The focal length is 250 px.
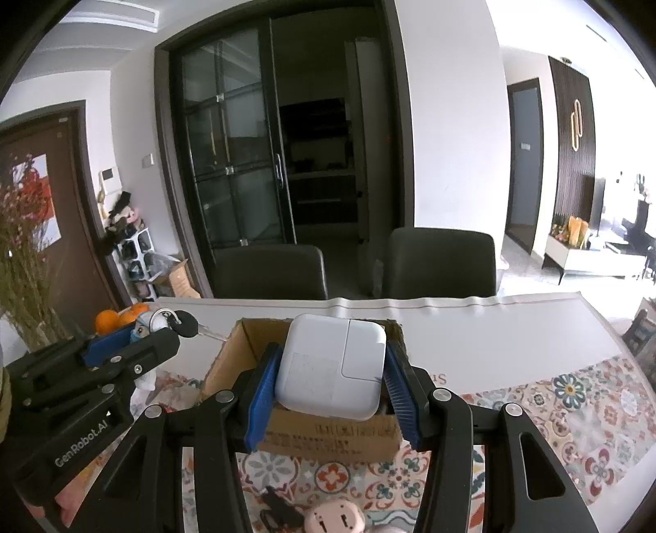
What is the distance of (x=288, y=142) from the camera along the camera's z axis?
2.797 m

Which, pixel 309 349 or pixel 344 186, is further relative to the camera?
pixel 344 186

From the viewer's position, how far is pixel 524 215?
8.842ft

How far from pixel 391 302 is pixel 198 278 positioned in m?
1.613

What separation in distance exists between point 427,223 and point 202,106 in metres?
1.597

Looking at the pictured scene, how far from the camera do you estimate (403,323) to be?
1.797 feet

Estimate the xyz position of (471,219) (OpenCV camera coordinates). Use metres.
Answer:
(0.808, -0.363, 1.273)

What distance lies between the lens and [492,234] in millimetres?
1298

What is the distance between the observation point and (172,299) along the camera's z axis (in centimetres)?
72.7

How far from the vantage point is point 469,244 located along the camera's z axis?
71.5 cm

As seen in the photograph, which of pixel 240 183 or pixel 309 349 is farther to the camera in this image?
pixel 240 183

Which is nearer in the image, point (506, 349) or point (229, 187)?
point (506, 349)

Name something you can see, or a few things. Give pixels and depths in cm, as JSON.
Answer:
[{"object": "open cardboard box", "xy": [328, 441], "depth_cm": 24.4}, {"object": "white square charger", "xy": [330, 371], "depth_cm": 9.8}]

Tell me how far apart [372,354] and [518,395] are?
42.3 centimetres

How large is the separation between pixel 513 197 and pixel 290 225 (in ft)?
10.840

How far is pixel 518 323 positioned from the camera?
48.3cm

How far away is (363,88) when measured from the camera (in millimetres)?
1173

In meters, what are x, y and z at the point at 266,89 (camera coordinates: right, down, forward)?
(-0.377, -1.112, 1.111)
